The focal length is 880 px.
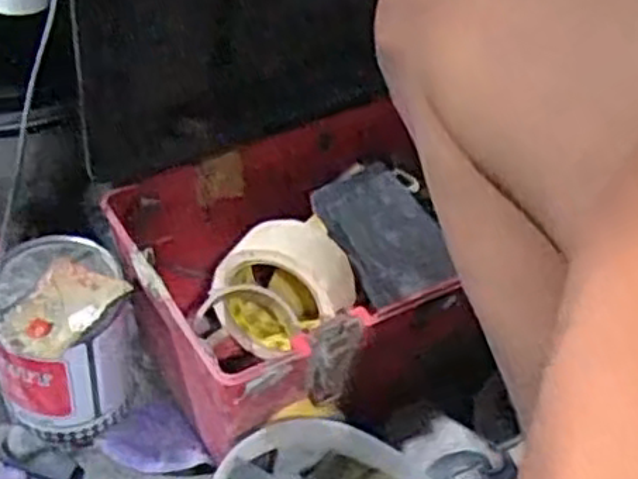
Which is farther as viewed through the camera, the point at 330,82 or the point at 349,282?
the point at 330,82

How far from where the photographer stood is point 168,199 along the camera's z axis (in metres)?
0.67

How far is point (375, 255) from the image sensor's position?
666 millimetres

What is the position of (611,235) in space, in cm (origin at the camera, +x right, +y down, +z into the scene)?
(9.9, -0.1, 31.5)

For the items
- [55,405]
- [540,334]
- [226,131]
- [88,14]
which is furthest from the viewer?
[226,131]

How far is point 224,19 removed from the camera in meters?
0.63

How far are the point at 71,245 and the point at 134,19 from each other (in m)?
0.17

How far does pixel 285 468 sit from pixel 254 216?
0.21 metres

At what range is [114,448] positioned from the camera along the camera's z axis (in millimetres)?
656

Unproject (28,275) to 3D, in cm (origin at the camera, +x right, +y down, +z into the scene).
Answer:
(-20.8, 2.6, 61.0)

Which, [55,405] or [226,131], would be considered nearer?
[55,405]

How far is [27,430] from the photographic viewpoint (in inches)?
25.23

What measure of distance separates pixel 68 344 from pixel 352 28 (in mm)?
332

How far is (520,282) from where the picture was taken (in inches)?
18.45

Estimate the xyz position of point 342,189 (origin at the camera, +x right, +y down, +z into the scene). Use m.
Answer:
(0.017, -0.038, 0.671)

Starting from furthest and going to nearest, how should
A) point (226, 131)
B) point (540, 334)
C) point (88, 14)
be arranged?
point (226, 131) → point (88, 14) → point (540, 334)

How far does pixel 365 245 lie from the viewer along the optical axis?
0.66m

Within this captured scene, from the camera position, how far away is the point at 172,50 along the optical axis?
2.058ft

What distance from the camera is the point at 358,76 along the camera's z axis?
729 mm

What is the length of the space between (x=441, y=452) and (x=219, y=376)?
0.653 feet

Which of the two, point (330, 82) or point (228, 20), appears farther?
point (330, 82)

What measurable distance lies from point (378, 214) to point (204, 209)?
139 millimetres

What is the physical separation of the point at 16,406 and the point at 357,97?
0.37 meters
